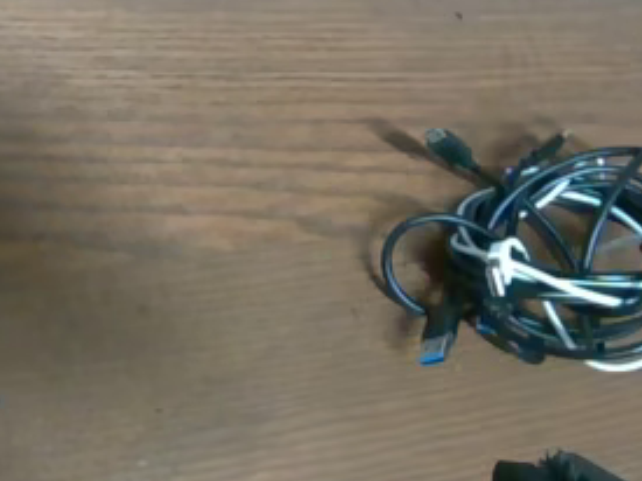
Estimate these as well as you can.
* **the surface at (580,342) depth from viewpoint:** 34.9 cm
* **the surface at (526,29) vs the surface at (339,276) nearer camera:** the surface at (339,276)
* **dist the surface at (549,479) to the surface at (381,159):** 29.7 cm
